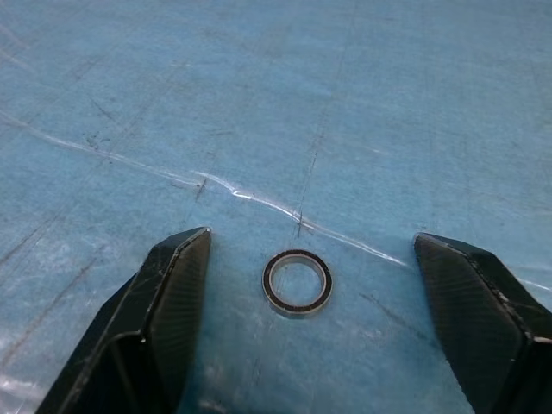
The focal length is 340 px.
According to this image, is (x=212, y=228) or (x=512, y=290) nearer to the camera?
(x=512, y=290)

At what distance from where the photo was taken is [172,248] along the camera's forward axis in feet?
0.268

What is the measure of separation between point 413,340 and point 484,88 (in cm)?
15.0

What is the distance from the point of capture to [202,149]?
0.139 metres

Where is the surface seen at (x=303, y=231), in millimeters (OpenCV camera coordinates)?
(11, 8, 115)

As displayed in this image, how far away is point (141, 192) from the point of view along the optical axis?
12.4cm

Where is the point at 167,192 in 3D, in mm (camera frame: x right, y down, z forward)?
(-37, -5, 124)

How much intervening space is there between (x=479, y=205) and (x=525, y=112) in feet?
0.257

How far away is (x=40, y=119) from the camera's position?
5.78 inches

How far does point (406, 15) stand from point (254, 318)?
0.235m

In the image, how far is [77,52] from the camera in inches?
7.18

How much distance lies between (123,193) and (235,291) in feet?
0.191

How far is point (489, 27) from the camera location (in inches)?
8.93

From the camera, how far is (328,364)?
8.7 cm

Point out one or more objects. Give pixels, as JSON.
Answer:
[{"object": "small dark ring", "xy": [297, 281]}]

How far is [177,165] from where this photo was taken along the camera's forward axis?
13.4 centimetres

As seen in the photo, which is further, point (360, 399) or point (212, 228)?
point (212, 228)
